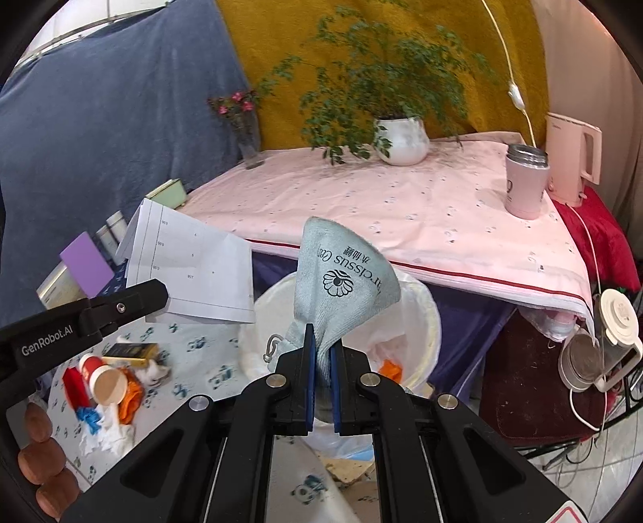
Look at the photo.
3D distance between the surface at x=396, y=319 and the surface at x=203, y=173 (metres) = 1.181
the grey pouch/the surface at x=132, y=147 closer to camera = grey pouch
